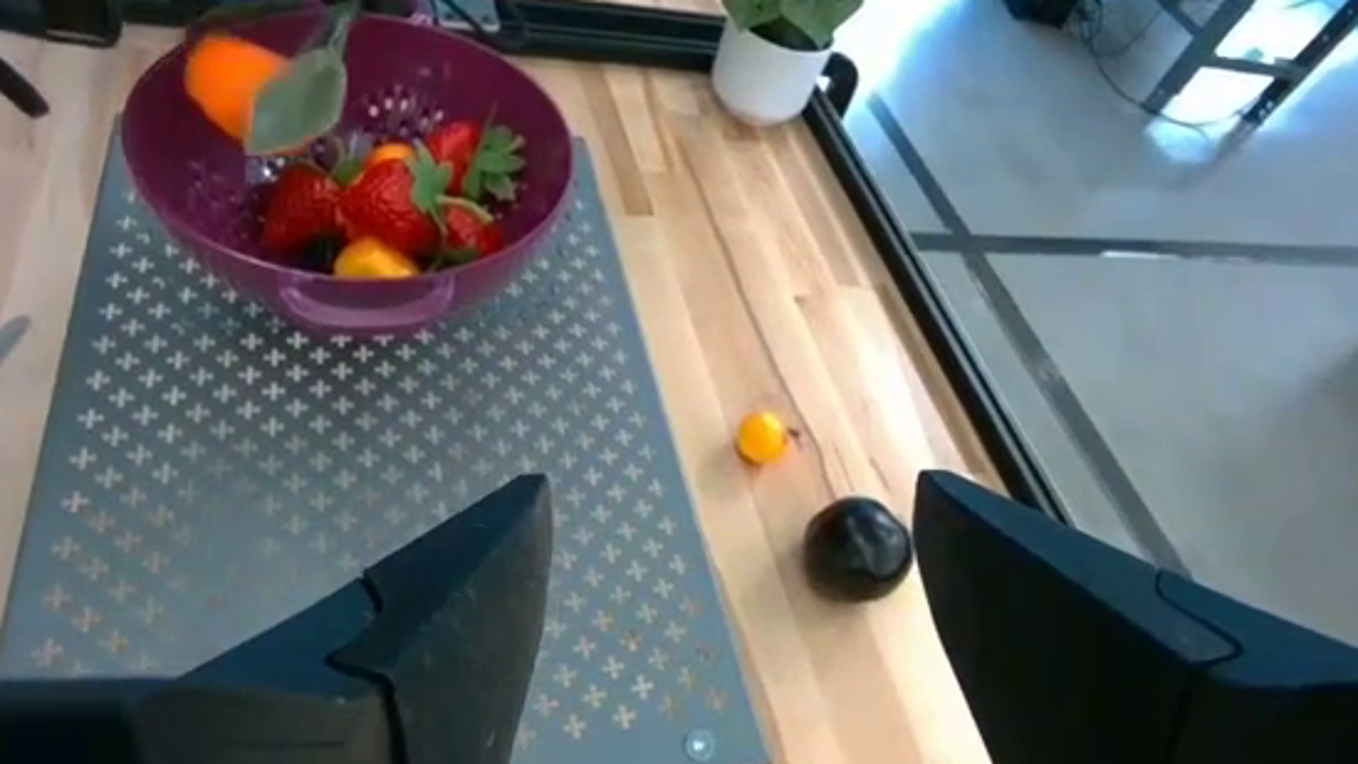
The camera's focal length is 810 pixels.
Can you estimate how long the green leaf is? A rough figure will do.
around 4cm

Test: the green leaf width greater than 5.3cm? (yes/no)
no

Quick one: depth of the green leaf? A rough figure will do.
around 29cm

